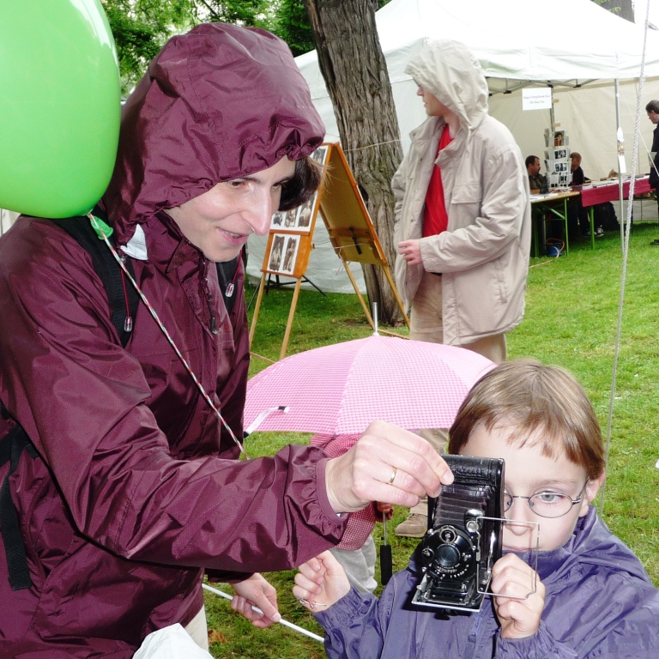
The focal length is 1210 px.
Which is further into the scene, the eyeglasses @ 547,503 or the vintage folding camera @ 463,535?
The eyeglasses

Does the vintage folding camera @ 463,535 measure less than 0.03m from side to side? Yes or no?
No

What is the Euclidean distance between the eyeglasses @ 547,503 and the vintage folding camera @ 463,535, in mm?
282mm

